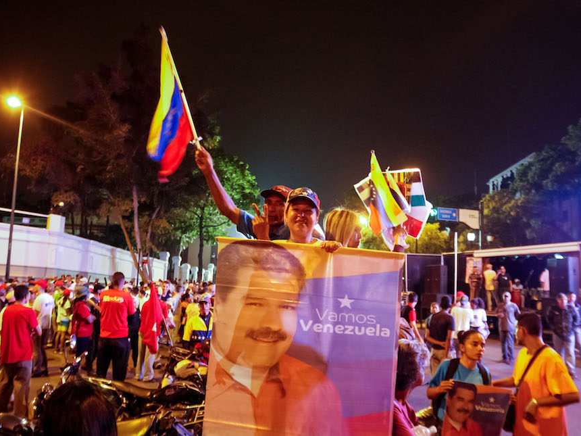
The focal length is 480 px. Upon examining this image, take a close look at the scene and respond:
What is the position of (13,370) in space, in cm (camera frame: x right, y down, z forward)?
(-455, 251, 804)

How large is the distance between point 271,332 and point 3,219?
42.9 m

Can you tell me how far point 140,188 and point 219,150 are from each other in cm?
692

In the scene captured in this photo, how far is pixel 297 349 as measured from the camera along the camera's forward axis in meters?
2.13

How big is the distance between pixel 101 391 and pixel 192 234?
3775 centimetres

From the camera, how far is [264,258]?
2204 mm

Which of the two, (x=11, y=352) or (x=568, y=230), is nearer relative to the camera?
(x=11, y=352)

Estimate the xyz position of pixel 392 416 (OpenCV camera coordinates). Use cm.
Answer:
(46, 90, 216)

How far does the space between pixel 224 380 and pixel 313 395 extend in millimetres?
396

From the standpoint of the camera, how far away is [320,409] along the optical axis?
2.11 m

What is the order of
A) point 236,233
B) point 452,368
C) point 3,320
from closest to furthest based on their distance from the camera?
1. point 452,368
2. point 3,320
3. point 236,233

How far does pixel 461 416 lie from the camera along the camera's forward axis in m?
3.44

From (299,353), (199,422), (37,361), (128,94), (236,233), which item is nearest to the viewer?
(299,353)

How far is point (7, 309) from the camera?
809cm

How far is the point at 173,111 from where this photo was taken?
3.87 metres

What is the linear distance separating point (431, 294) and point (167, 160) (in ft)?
65.4

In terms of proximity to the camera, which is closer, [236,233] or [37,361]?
[37,361]

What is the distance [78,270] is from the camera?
3268 cm

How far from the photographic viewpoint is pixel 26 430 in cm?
469

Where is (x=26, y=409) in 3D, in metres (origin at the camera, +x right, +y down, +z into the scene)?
(-4.36, 3.17, 8.08)

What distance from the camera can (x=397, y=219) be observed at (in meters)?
4.93

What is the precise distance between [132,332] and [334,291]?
1069 cm

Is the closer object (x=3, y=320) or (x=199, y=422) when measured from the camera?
(x=199, y=422)
